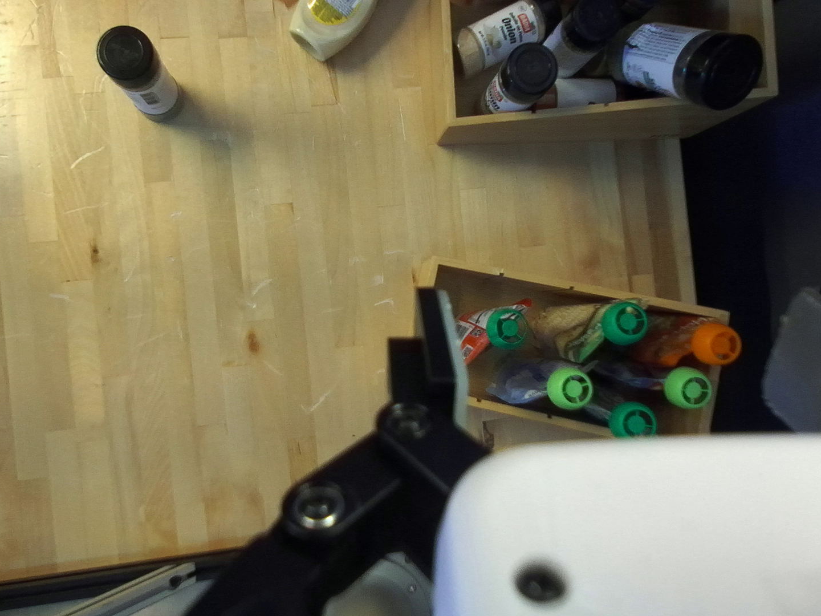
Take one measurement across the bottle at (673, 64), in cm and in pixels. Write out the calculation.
Real size ≈ 13.0 cm
Edges: (607, 55), (759, 76)
Size in pixels = sqrt((759 - 607)^2 + (76 - 55)^2) = 153 px
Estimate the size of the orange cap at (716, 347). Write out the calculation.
Real size ≈ 3.1 cm
Edges: (716, 323), (716, 364)
Size in pixels = 364 - 323 = 41 px
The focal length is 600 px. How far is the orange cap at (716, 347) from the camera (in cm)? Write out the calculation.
Distance from the camera = focal length * real size / size in pixels = 600 * 3.1 / 41 = 45.4 cm
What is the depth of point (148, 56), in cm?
48.0
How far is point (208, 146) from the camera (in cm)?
59.0
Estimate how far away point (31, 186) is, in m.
0.575
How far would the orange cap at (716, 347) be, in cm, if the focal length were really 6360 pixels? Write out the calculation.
Distance from the camera = focal length * real size / size in pixels = 6360 * 3.1 / 41 = 480.9 cm
